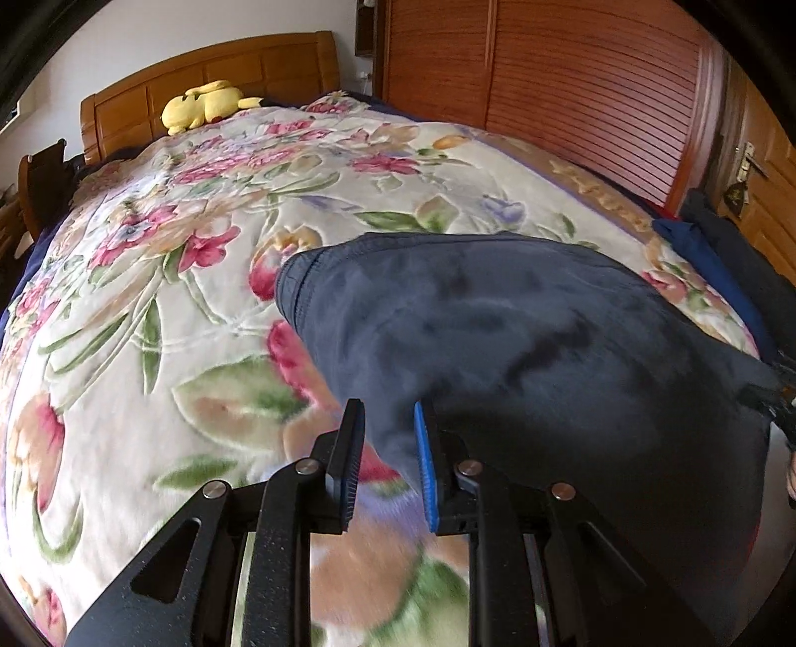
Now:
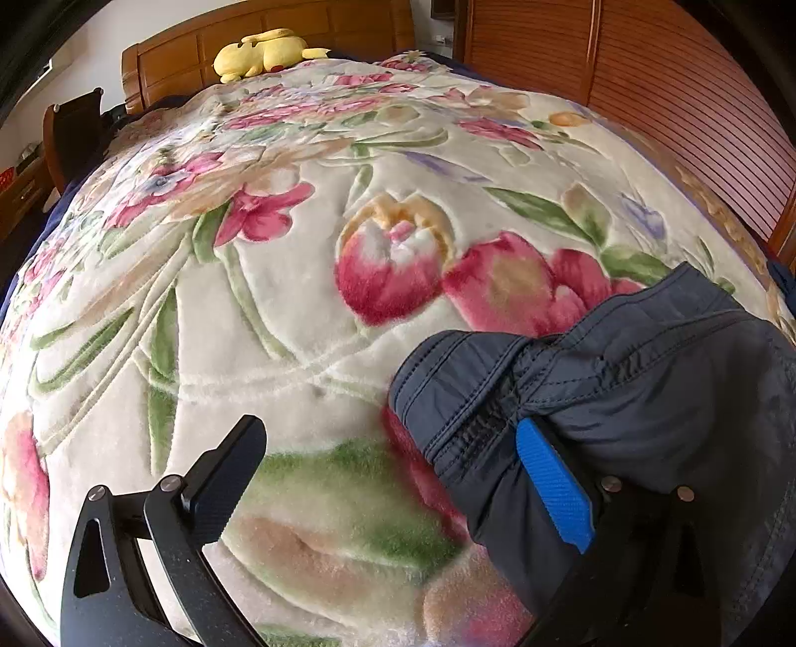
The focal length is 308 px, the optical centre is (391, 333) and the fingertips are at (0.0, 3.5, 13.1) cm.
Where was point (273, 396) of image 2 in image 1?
[214, 340]
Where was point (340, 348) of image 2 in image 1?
[248, 313]
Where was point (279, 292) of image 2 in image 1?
[218, 291]
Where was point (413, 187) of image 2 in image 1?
[301, 222]
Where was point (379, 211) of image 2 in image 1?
[277, 240]
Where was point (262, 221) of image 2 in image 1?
[208, 254]
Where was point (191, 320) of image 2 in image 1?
[168, 313]
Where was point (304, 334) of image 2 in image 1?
[230, 310]
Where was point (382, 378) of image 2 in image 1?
[268, 324]
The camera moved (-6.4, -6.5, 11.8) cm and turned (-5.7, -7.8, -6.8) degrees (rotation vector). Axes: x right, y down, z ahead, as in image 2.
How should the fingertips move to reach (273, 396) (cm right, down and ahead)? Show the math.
Match in image 1: (214, 340)
Lens distortion: too large to triangulate
Depth ≈ 13.8 cm
Right of the camera ≈ -5.6 cm
Down from the camera ≈ 3.0 cm
From the fingertips = (right, down, depth) - fingertips = (-5.6, 3.0, 13.8) - (0.0, 3.5, 13.1) = (-5.6, -0.5, 0.7) cm
Between the fingers? no
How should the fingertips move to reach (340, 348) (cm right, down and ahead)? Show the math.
Match in image 1: (248, 313)
Lens distortion: small
Without the rotation = (248, 313) rotated by (5.7, 7.8, 6.8) degrees = (300, 270)
Disparity in y = 270 - 348 = -78 px
Pixels from centre = 270 - 333 = -63 px
Depth = (focal length × move down - pixels from centre × move ahead) / disparity = (308 × (-6.5) - (-63) × 11.8) / (-78) = (-2002 - (-743.4)) / (-78) = -1258.6 / (-78) = 16.1 cm
Right of the camera = (x - centre x) × depth / focal length = (340 - 391) × 16.1 / 308 = -2.7 cm
Down from the camera = (y - centre y) × depth / focal length = (348 - 333) × 16.1 / 308 = 0.8 cm
From the fingertips = (right, down, depth) - fingertips = (-2.7, 0.8, 16.1) - (0.0, 3.5, 13.1) = (-2.7, -2.7, 3.0) cm
Between the fingers? no
